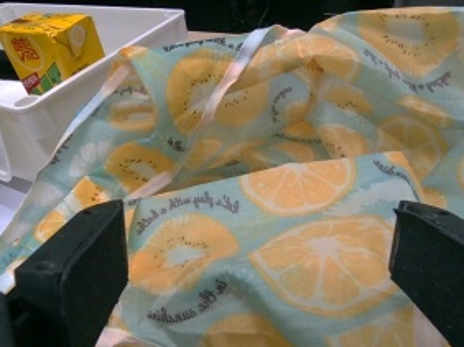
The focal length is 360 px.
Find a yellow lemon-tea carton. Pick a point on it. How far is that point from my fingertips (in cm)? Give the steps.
Where the fingertips would meet: pixel (254, 218), depth ≈ 11.2 cm
Yellow lemon-tea carton: pixel (51, 43), depth ≈ 25.7 cm
Forward = object depth − fingertip depth = 25.7 − 11.2 = 14.5 cm
Right of the fingertips ≈ -13.5 cm
Down from the fingertips ≈ -11.8 cm
Total distance = √(forward² + right² + down²) = √(14.5² + (-13.5)² + (-11.8)²) = 23.1 cm
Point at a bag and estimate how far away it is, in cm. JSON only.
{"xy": [262, 135], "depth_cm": 23.3}
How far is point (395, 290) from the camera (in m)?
0.102
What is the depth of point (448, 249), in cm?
7.4
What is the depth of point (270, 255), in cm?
12.3
